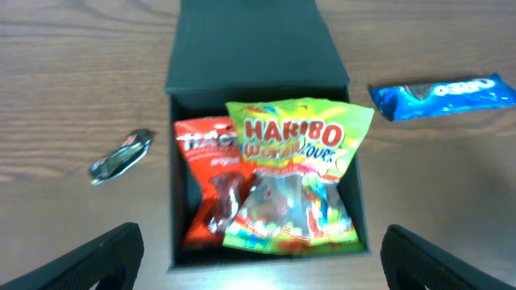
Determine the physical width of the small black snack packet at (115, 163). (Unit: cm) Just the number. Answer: 2.7
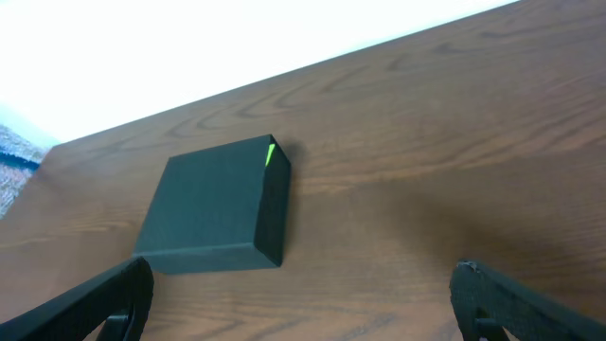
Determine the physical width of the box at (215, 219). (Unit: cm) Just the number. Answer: 21.5
